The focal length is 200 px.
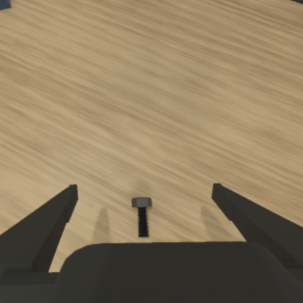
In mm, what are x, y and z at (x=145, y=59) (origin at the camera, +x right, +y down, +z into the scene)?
(-10, -129, 277)

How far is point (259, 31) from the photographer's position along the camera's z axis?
1.039ft

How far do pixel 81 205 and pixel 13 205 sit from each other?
7.5 centimetres

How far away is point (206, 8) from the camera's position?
1.047ft

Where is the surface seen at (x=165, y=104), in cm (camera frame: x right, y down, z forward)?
(1.6, -6.2, 26.0)

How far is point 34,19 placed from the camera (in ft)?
0.903

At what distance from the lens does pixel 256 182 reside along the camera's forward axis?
245 millimetres

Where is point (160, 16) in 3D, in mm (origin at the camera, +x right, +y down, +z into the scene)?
(11, -207, 304)

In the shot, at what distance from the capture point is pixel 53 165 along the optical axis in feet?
0.715

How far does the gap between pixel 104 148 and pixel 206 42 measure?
21.8 centimetres

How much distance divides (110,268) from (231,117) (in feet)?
0.823

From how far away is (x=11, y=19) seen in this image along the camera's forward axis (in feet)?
0.887

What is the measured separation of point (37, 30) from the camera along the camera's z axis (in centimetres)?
27.0

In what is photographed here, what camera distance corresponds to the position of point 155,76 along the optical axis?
0.271 metres

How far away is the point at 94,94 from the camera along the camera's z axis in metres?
0.251
